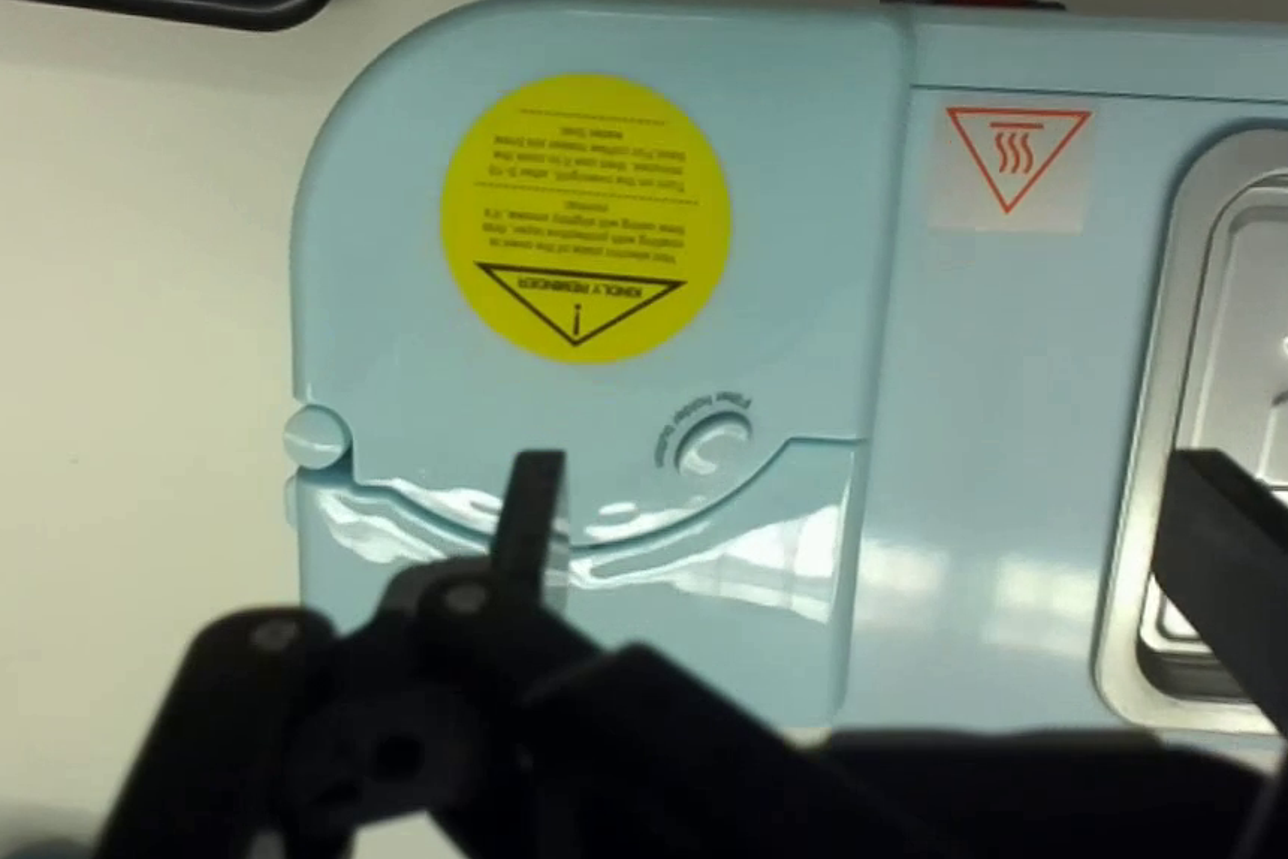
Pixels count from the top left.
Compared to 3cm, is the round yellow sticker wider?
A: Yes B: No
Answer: A
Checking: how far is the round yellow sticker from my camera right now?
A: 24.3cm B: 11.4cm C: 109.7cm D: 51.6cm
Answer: A
